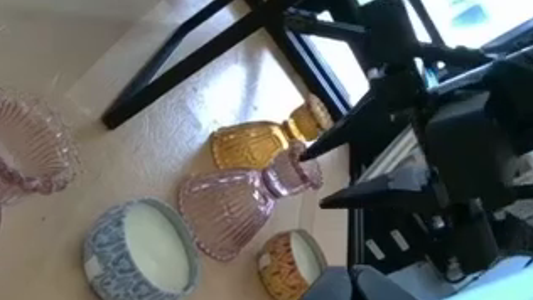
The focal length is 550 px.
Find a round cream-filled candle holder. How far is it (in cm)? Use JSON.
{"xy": [142, 258], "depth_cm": 28.1}
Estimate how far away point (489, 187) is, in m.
0.293
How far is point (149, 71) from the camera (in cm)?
43.0
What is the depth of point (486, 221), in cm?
35.2
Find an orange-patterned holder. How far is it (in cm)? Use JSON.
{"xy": [292, 263], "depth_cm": 42.0}
